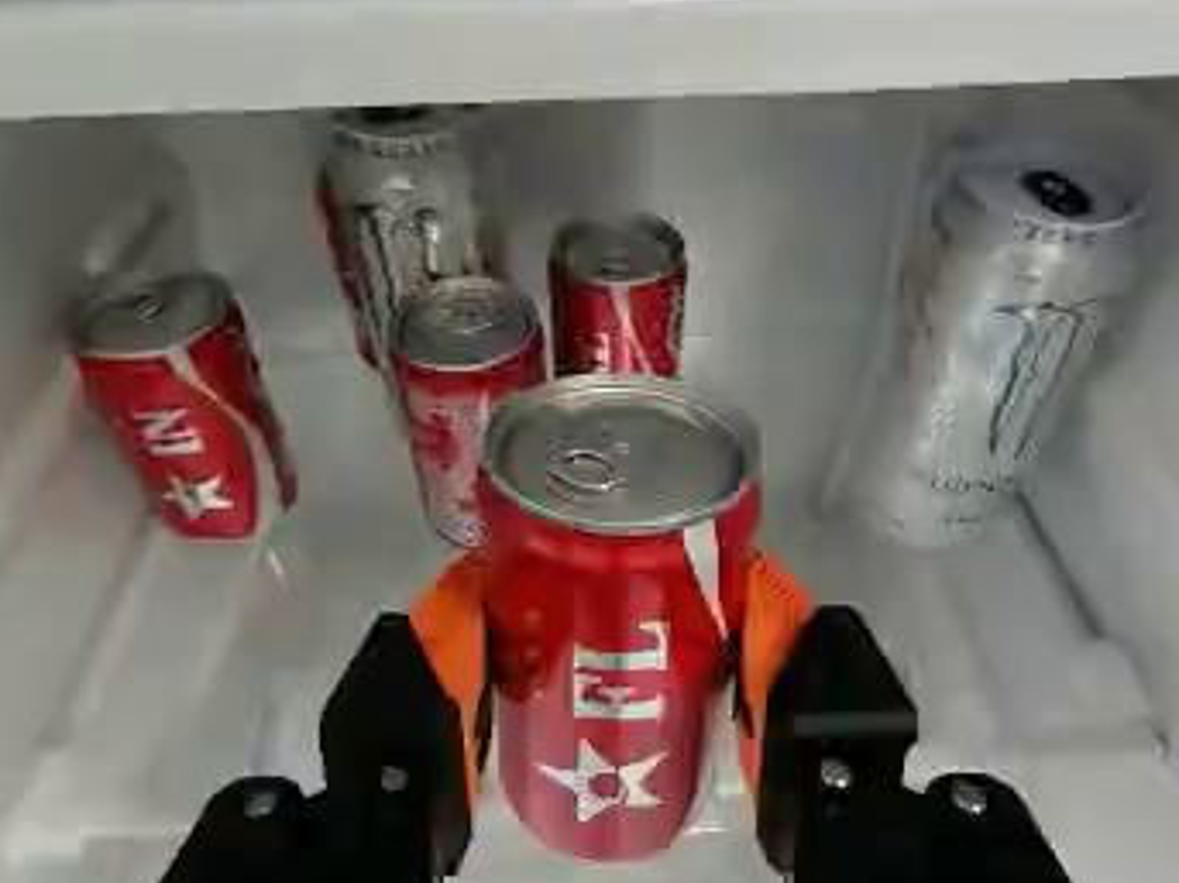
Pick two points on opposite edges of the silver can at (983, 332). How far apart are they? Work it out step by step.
Actual size ≈ 16.4 cm
Opposite edges: (884, 532), (1070, 160)
Apparent size = √((1070 − 884)² + (532 − 160)²) = 416 px
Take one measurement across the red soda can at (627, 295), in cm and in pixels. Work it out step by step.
Actual size ≈ 5.3 cm
Opposite edges: (551, 295), (682, 295)
Apparent size = 682 − 551 = 131 px
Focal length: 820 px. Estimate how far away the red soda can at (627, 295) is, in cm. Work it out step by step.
Depth = focal length × actual size / apparent size = 820 × 5.3 / 131 = 33.2 cm
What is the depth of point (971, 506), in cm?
34.5
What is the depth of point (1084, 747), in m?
0.304
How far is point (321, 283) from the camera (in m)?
0.403
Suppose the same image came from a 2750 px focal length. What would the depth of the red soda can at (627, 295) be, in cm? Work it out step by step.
Depth = focal length × actual size / apparent size = 2750 × 5.3 / 131 = 111.3 cm
